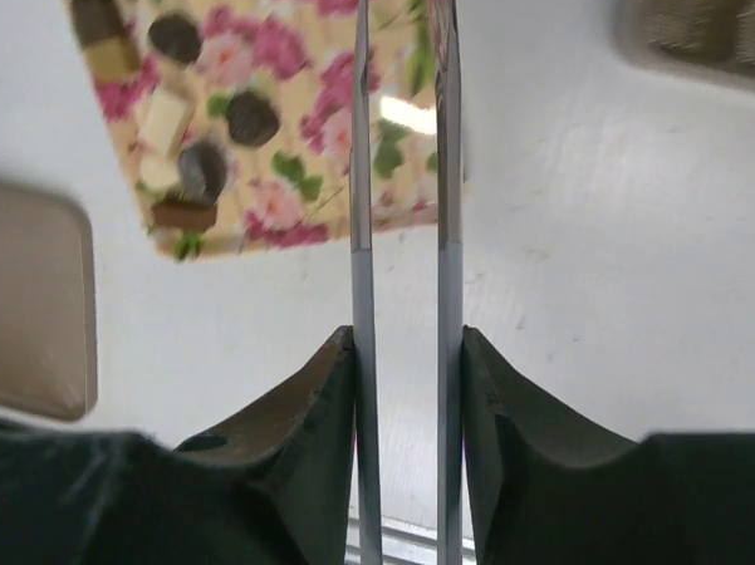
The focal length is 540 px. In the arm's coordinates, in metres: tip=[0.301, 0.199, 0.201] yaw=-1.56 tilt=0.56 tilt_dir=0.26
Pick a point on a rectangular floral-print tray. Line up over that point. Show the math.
Rectangular floral-print tray: pixel (260, 57)
Where the gripper would land: (463, 194)
Offset right in the image ≈ -0.119 m
Offset up in the image ≈ 0.078 m
Image right, in the arm's axes = (cos(yaw), sin(yaw)) = (cos(-1.56), sin(-1.56)) = (0.011, -1.000)
Image up, in the arm's axes = (-sin(yaw), cos(yaw)) = (1.000, 0.011)
Move = offset right × image right + offset up × image up = -0.119 × (0.011, -1.000) + 0.078 × (1.000, 0.011) = (0.077, 0.120) m
Target = tip + move = (0.301, 0.199) + (0.077, 0.120) = (0.378, 0.319) m
Length of the move = √(0.077² + 0.120²) = 0.143 m
Lined up to begin with (within 0.02 m)? 0.143 ≥ 0.02, so no
